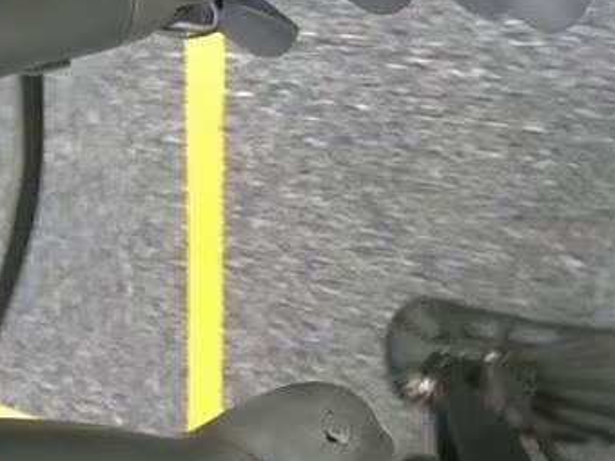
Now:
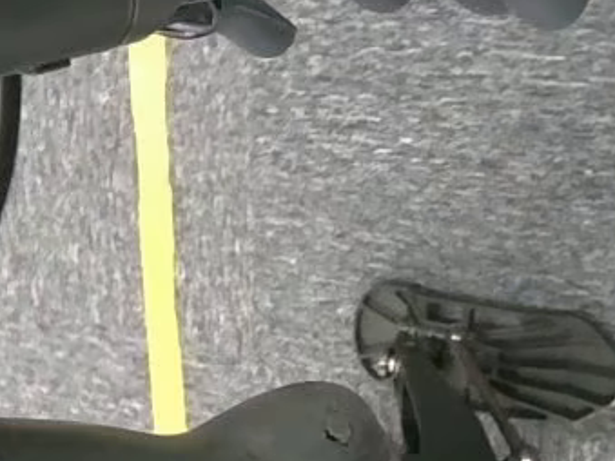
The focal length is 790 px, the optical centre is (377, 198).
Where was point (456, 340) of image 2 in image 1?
[491, 359]
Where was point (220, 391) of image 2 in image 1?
hidden
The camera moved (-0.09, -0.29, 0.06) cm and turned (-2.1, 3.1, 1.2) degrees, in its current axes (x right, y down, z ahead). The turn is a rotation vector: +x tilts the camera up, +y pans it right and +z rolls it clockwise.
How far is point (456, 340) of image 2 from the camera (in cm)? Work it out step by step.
Match in image 1: (491, 359)
Lens distortion: small
Corrected for the turn = (491, 359) rotated by (2.1, -3.1, -1.2) degrees = (450, 326)
Parallax in y = 326 − 340 = -14 px
Pixels from centre = 326 − 198 = 128 px
Depth = (focal length × move down − pixels from centre × move ahead) / parallax = (790 × (-0.29) − 128 × 0.06) / (-14) = (-229.1 − 7.68) / (-14) = -236.78 / (-14) = 16.9 cm
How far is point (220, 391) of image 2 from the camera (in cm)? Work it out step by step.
Match in image 1: hidden, so can't triangulate
Estimated depth ≈ 21.3 cm
